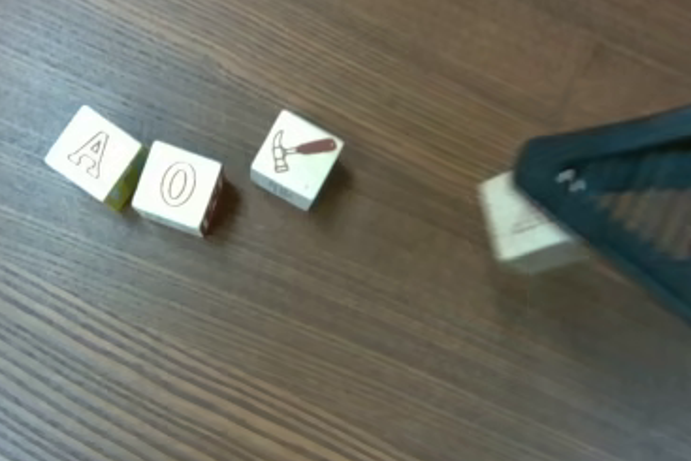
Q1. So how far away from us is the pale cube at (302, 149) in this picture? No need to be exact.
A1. ~258 mm.

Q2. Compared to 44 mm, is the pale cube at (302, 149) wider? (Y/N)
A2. N.

